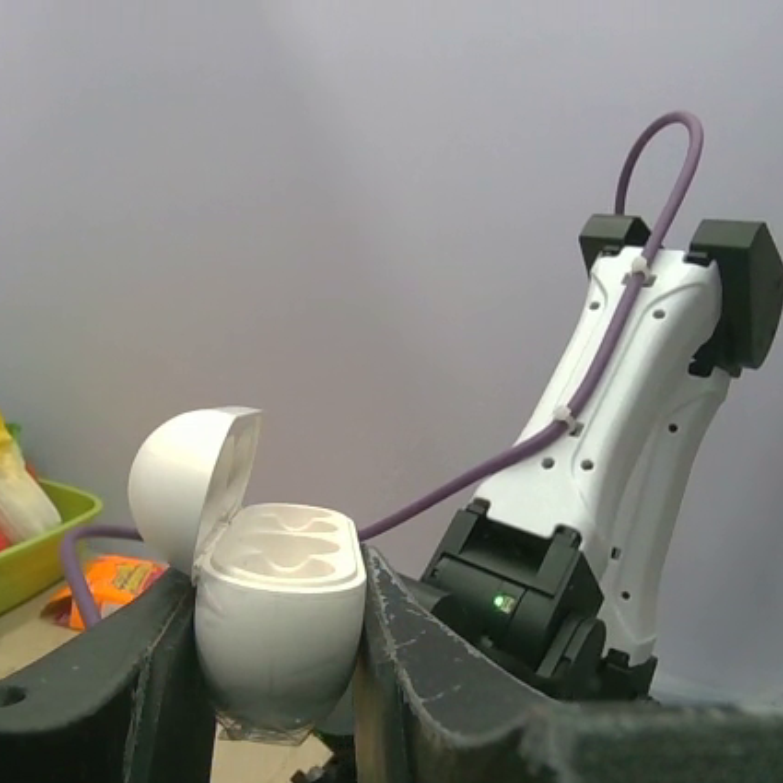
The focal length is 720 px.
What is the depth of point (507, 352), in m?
0.75
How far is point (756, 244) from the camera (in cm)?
36.5
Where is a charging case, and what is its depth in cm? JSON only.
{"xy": [275, 570], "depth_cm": 11.9}
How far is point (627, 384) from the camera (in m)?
0.35
